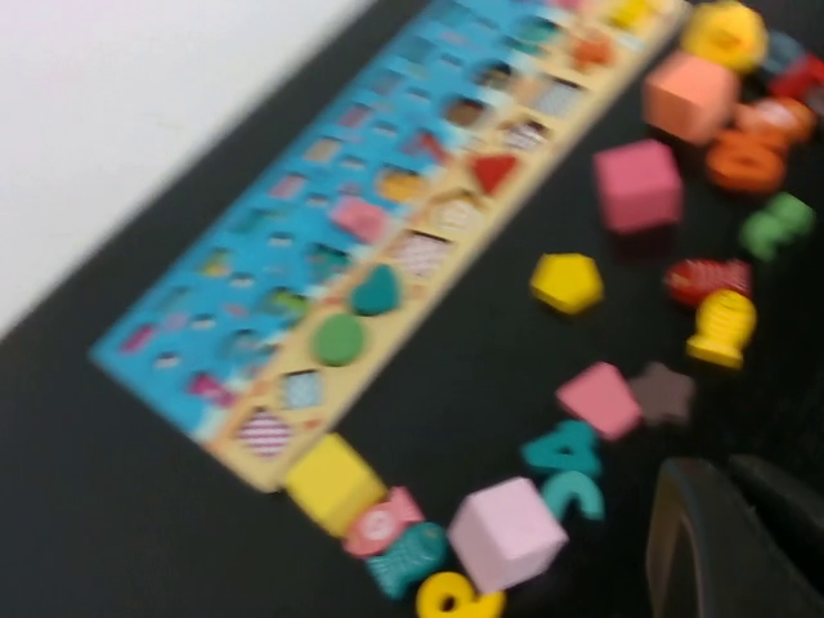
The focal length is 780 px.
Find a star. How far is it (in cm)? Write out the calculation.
Location: (666, 393)
Edge pixels: (634, 393), (694, 393)
Span in the image = 694 - 634 = 60 px
Physical span ≈ 3.1 cm
Depth = focal length * physical span / span in the image = 780 * 3.1 / 60 = 40.3 cm
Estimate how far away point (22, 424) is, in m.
0.541
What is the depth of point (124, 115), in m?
0.605
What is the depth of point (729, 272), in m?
0.445
